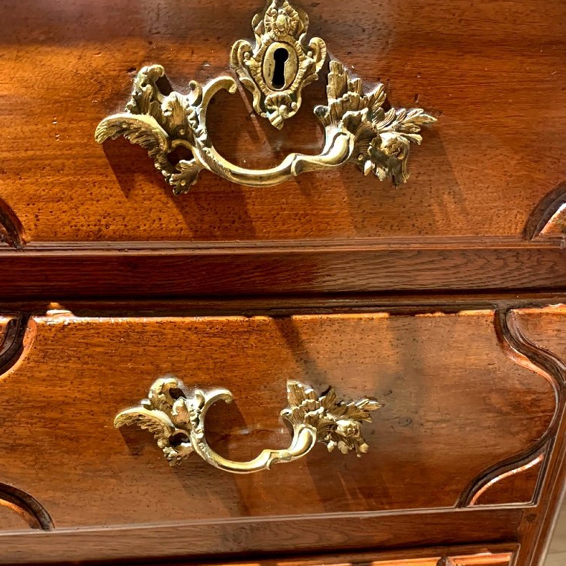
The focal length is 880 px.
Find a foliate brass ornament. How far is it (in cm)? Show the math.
Pixel: (263, 77)
Opposite edges: (97, 126), (427, 112)
Size in pixels = √((427 - 97)² + (126 - 112)²) = 330 px
Real size ≈ 18.5 cm
Distance = focal length · real size / size in pixels = 880 · 18.5 / 330 = 49.3 cm
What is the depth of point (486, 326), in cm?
57.0
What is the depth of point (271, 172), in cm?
49.8
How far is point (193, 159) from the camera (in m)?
0.506
